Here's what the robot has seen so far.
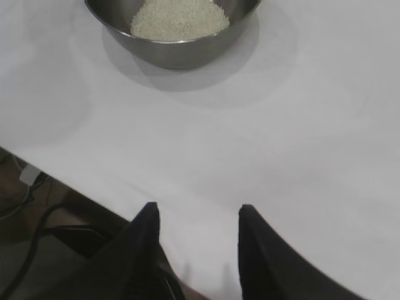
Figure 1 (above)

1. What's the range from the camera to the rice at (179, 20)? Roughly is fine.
Roughly 356 mm
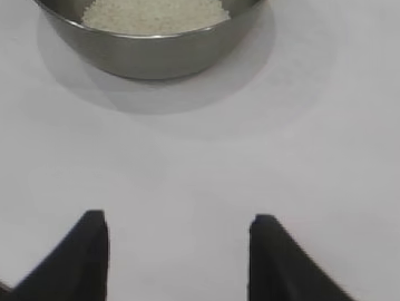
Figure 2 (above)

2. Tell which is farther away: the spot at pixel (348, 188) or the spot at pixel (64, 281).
The spot at pixel (348, 188)
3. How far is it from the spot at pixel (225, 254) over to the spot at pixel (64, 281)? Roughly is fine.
Roughly 229 mm
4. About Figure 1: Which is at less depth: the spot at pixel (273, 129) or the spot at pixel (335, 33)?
The spot at pixel (273, 129)
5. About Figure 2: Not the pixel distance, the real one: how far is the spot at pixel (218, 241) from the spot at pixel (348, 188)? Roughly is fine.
Roughly 85 mm
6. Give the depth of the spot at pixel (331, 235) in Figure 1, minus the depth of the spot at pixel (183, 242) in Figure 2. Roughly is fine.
-51 mm
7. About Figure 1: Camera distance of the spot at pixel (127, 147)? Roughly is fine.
Roughly 300 mm
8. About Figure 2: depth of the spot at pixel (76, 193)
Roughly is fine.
Roughly 332 mm
